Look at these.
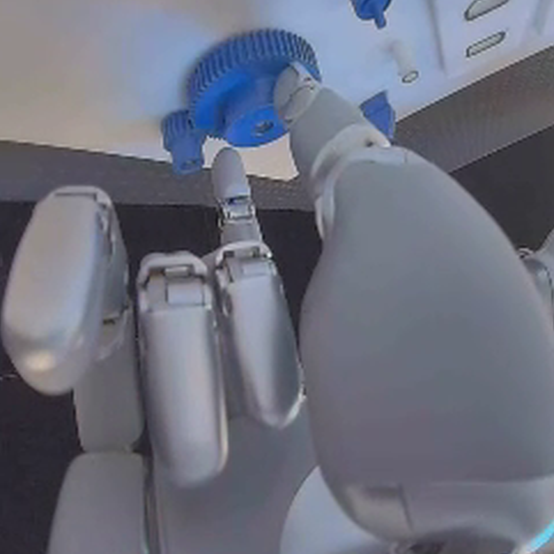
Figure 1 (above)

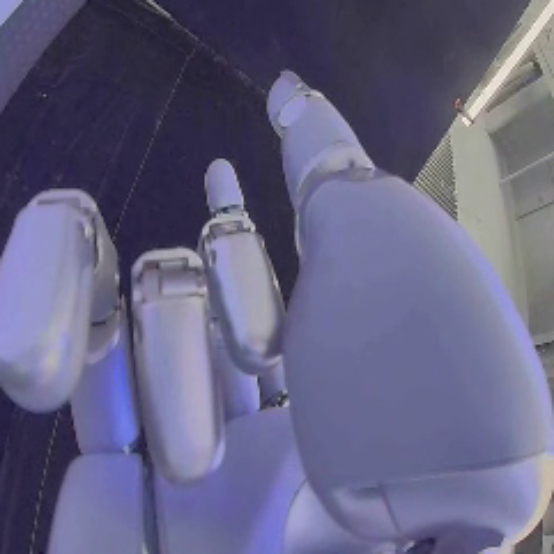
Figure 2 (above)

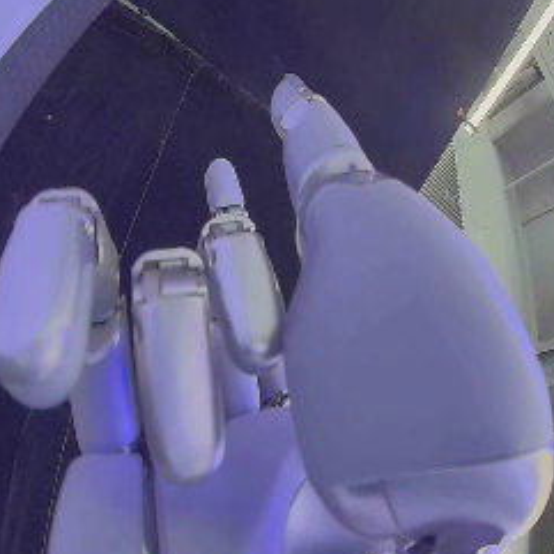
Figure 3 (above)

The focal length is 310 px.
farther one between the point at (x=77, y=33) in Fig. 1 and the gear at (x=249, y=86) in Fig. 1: the gear at (x=249, y=86) in Fig. 1
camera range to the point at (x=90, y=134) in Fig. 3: 66.2 cm
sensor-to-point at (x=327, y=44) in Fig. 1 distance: 11.8 cm
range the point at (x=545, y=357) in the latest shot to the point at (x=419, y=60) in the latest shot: 163.7 cm
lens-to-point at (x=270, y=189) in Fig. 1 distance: 30.6 cm
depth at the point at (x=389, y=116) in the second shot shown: 102.8 cm
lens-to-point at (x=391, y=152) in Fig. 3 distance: 110.1 cm
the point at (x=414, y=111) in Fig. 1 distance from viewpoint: 21.3 cm
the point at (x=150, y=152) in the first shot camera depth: 16.5 cm
